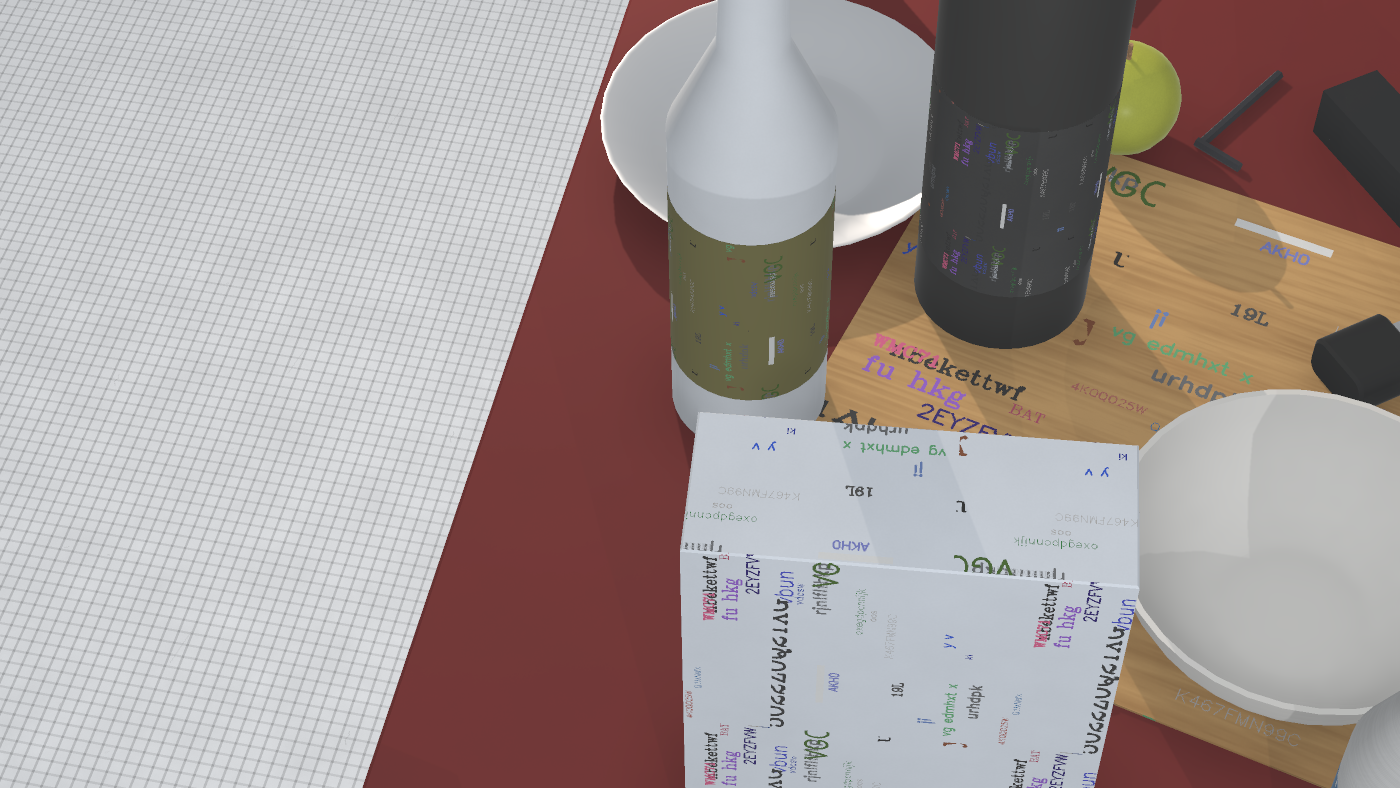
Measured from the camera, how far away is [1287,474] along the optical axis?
1.197m

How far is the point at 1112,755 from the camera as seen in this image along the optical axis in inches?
44.45

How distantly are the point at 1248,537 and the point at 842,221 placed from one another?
0.271 meters

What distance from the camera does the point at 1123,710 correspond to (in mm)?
1143

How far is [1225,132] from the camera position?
1.368 meters

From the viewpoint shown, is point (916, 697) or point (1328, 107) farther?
point (1328, 107)

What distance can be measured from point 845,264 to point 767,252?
195 millimetres

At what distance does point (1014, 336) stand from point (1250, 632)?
197 millimetres

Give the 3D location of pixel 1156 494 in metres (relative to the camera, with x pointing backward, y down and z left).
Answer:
(-1.175, 0.047, -0.212)

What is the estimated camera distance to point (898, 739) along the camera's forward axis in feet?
3.318

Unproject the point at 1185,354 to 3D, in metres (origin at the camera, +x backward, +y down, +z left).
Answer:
(-1.270, -0.020, -0.243)

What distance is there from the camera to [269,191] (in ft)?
8.295

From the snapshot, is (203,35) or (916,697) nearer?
(916,697)

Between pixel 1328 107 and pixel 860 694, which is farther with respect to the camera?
pixel 1328 107

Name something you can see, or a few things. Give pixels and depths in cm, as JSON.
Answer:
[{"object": "hex key", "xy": [1229, 119], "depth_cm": 136.7}, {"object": "bowl", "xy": [1276, 552], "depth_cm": 119.0}]

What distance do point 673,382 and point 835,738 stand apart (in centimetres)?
27.5

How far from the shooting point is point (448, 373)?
7.814 feet

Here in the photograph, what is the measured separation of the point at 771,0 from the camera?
3.402 feet
